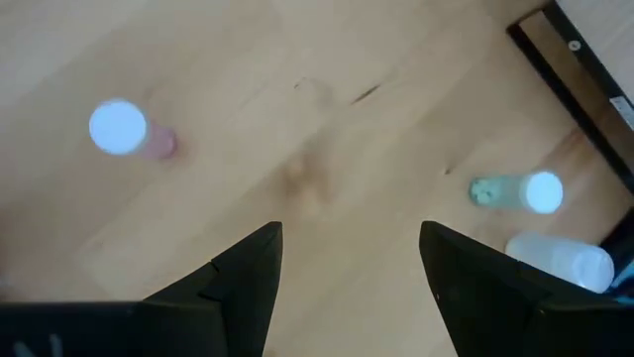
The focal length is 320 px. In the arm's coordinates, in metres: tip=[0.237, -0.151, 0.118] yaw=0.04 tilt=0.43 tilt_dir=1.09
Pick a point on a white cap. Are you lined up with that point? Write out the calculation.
White cap: at (120, 125)
Going straight down, the gripper lands at: (295, 211)
Offset right in the picture ≈ -0.096 m
Offset up in the picture ≈ 0.049 m
Picture right, in the arm's axes = (cos(yaw), sin(yaw)) = (cos(0.04), sin(0.04)) = (0.999, 0.040)
Picture up, in the arm's axes = (-sin(yaw), cos(yaw)) = (-0.040, 0.999)
Move = offset right * picture right + offset up * picture up = -0.096 * (0.999, 0.040) + 0.049 * (-0.040, 0.999) = (-0.098, 0.045) m
New position = tip + move = (0.237, -0.151) + (-0.098, 0.045) = (0.139, -0.106) m
Length of the move = sqrt((-0.098)^2 + 0.045^2) = 0.108 m
Lined up (within 0.02 m)? 0.108 >= 0.02, so no
